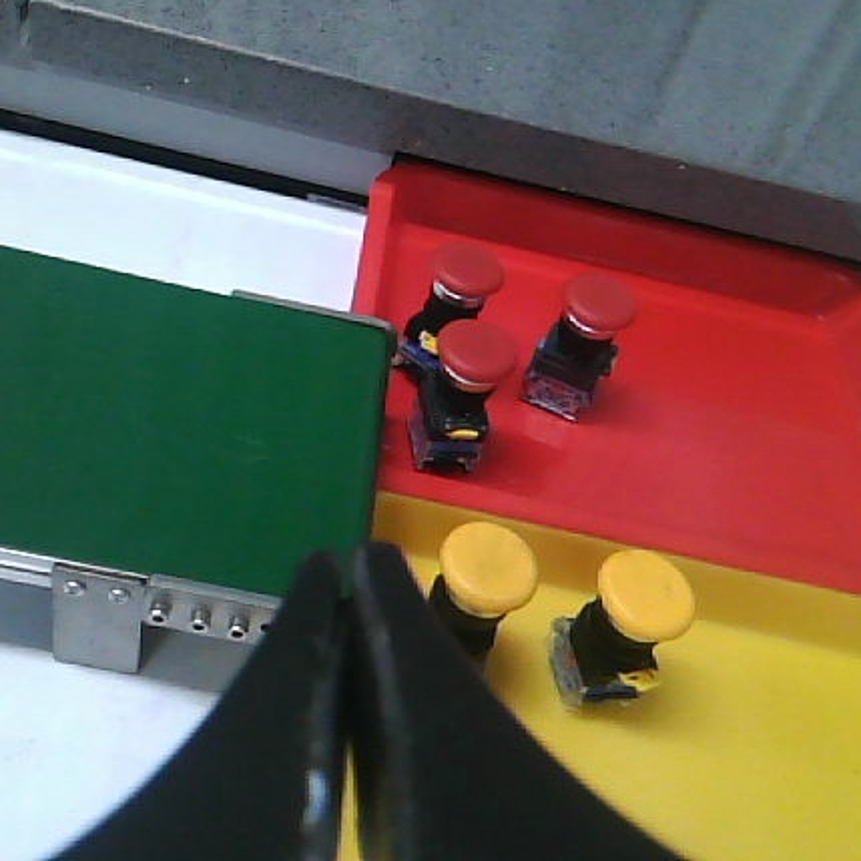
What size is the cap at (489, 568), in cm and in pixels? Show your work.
Physical span ≈ 3.6 cm
Opposite edges: (442, 568), (536, 568)
Apparent span = 536 - 442 = 94 px
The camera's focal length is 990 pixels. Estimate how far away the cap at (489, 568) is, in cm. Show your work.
Distance from the camera = focal length · physical span / apparent span = 990 · 3.6 / 94 = 37.9 cm
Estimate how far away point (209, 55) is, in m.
0.557
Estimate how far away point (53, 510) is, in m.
0.359
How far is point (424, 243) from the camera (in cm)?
61.8
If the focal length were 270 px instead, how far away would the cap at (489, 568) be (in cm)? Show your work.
Distance from the camera = focal length · physical span / apparent span = 270 · 3.6 / 94 = 10.3 cm
